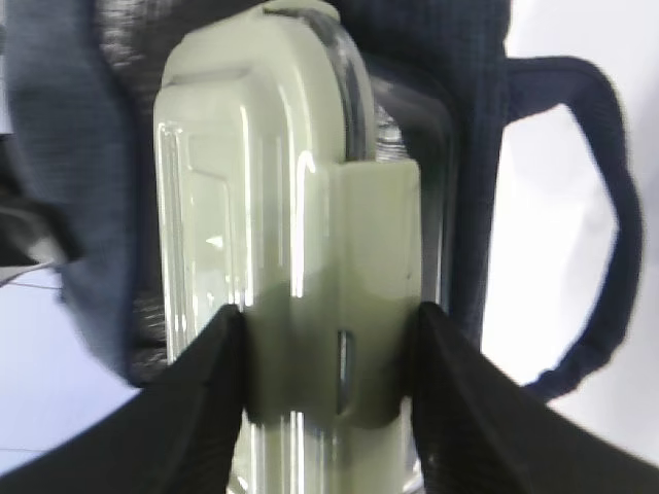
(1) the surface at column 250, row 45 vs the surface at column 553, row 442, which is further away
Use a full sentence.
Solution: Of the surface at column 250, row 45 and the surface at column 553, row 442, the more distant from the viewpoint is the surface at column 250, row 45.
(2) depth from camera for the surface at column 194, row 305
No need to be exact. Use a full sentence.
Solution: The distance from the camera to the surface at column 194, row 305 is 0.14 m.
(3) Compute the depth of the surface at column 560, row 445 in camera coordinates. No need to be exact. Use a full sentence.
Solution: Measured from the camera, the surface at column 560, row 445 is 0.07 m away.
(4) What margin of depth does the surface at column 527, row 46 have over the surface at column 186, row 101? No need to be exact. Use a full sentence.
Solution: With the surface at column 186, row 101 set to zero depth, the surface at column 527, row 46 sits at 0.33 m.
